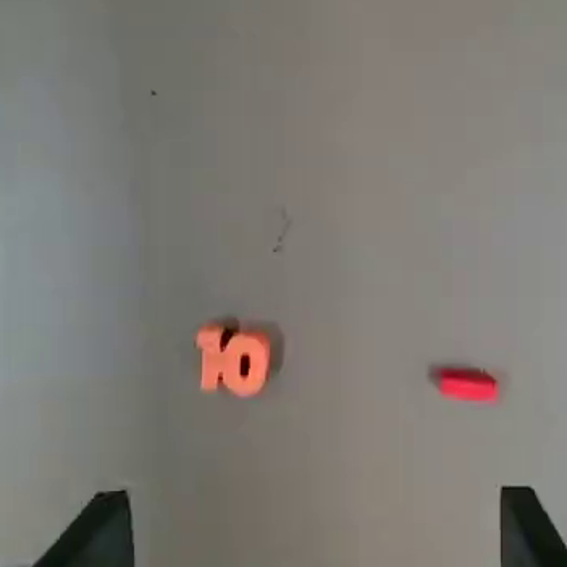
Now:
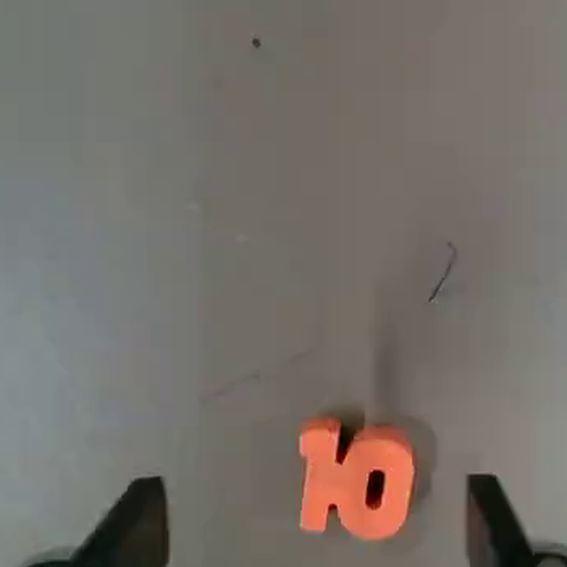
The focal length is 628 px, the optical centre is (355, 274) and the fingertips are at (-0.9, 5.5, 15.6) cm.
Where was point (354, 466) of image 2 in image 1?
[231, 353]
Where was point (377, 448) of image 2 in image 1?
[244, 342]
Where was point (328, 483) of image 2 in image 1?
[216, 363]
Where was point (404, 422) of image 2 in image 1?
[263, 325]
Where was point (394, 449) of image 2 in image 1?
[255, 342]
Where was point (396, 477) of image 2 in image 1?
[257, 358]
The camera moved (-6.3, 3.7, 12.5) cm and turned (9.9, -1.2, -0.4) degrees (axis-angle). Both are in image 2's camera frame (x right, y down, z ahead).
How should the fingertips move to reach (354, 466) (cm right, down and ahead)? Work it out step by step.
Match in image 1: (231, 353)
Lens distortion: small
Corrected for the turn = (231, 353) rotated by (-9.9, 1.2, 0.4) degrees = (239, 465)
Disparity in x = 239 − 354 = -115 px
Pixels from centre = 239 − 355 = -116 px
Depth = (focal length × move right − pixels from centre × move ahead) ÷ disparity = (628 × (-6.3) − (-116) × 12.5) ÷ (-115) = (-3956.4 − (-1450)) ÷ (-115) = -2506.4 ÷ (-115) = 21.8 cm
Right of the camera = (x − centre x) × depth ÷ focal length = (354 − 355) × 21.8 ÷ 628 = 0.0 cm
Down from the camera = (y − centre y) × depth ÷ focal length = (466 − 274) × 21.8 ÷ 628 = 6.7 cm
Offset = (right, down, depth) − fingertips = (0.0, 6.7, 21.8) − (-0.9, 5.5, 15.6) = (0.9, 1.2, 6.2) cm
Between the fingers? no
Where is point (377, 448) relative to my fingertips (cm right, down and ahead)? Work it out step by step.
Match in image 1: (244, 342)
Lens distortion: small
Corrected for the turn = (244, 342) rotated by (-9.9, 1.2, 0.4) degrees = (253, 454)
Disparity in x = 253 − 377 = -124 px
Pixels from centre = 253 − 355 = -102 px
Depth = (focal length × move right − pixels from centre × move ahead) ÷ disparity = (628 × (-6.3) − (-102) × 12.5) ÷ (-124) = (-3956.4 − (-1275)) ÷ (-124) = -2681.4 ÷ (-124) = 21.6 cm
Right of the camera = (x − centre x) × depth ÷ focal length = (377 − 355) × 21.6 ÷ 628 = 0.8 cm
Down from the camera = (y − centre y) × depth ÷ focal length = (448 − 274) × 21.6 ÷ 628 = 6.0 cm
Offset = (right, down, depth) − fingertips = (0.8, 6.0, 21.6) − (-0.9, 5.5, 15.6) = (1.7, 0.5, 6.0) cm
Between the fingers? no
